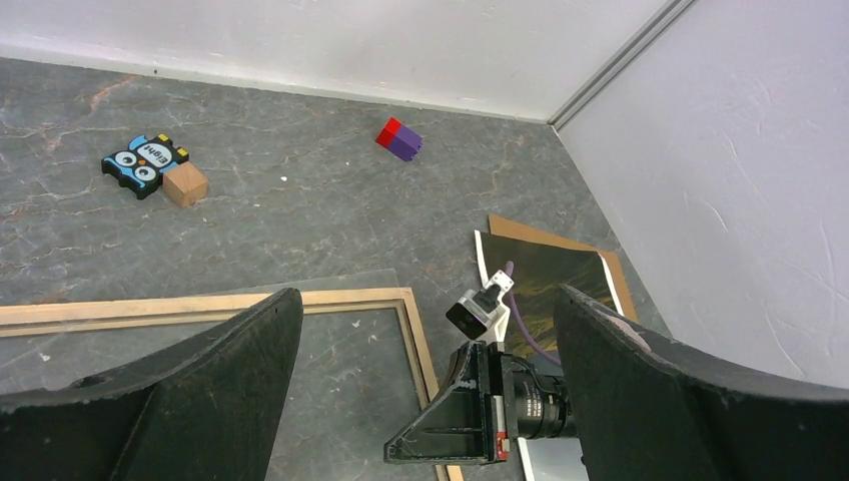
How far does the hand need to go straight ahead to be even with the small wood cube? No need to be exact. Say it as you would aloud.
twenty-four centimetres
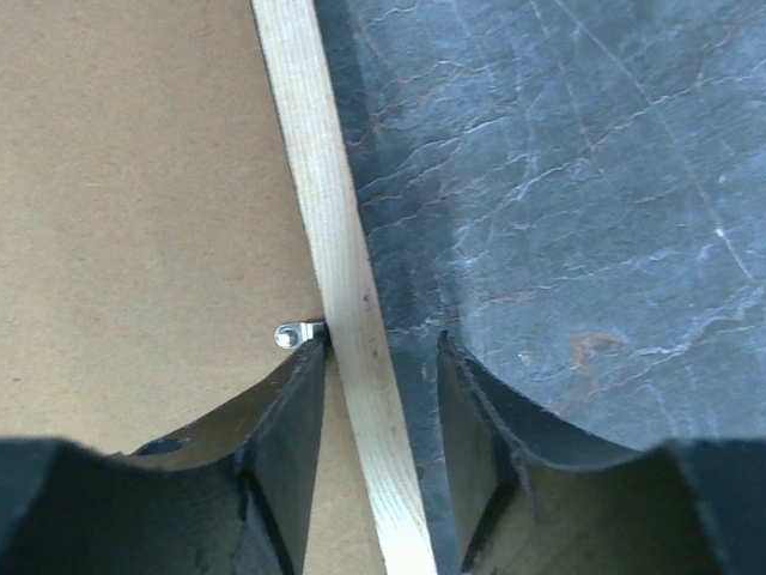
How far does the hand need to go straight ahead to be even with the rail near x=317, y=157? No need to be exact. Say it as you would aloud.
four centimetres
